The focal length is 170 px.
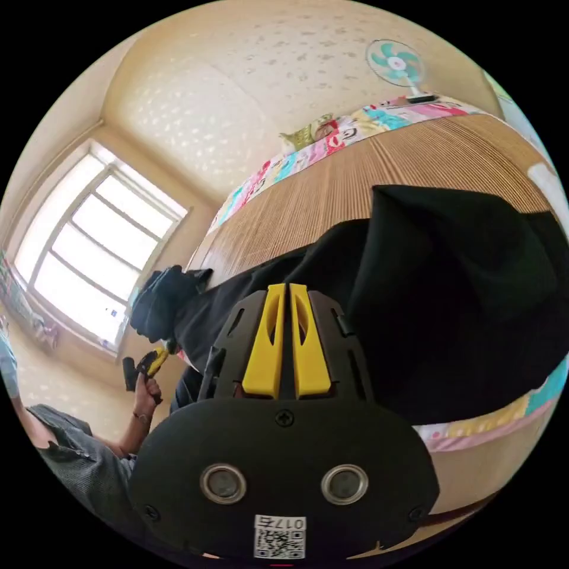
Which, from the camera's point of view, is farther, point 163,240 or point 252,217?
point 163,240

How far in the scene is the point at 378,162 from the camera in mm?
364

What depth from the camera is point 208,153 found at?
134.0 cm

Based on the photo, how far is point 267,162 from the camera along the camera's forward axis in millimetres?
1308

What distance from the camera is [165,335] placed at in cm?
58.7

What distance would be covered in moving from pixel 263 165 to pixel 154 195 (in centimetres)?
150.1

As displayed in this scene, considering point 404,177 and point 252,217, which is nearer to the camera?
point 404,177

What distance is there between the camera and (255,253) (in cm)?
55.7

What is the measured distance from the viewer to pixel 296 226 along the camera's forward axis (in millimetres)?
472

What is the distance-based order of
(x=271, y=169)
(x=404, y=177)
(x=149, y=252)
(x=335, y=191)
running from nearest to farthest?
1. (x=404, y=177)
2. (x=335, y=191)
3. (x=271, y=169)
4. (x=149, y=252)

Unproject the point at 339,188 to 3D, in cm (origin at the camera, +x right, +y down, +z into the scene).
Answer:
(16.1, -30.0, 42.4)

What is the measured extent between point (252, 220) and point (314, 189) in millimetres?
336

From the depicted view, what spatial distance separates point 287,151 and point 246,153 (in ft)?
1.934

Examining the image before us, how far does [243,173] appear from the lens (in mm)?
1562

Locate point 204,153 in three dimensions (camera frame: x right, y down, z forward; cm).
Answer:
(-89.6, -151.8, 133.8)

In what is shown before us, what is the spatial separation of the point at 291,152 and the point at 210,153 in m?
1.016

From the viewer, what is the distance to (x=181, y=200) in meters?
1.713

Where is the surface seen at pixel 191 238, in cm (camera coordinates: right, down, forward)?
(-116.1, -64.0, 181.1)

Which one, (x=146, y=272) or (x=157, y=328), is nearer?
(x=157, y=328)

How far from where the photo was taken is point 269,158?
1.346 meters

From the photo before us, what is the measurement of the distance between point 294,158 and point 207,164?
1241mm

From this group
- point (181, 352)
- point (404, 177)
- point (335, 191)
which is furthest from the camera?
point (181, 352)

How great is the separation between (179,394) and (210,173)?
7.124 feet
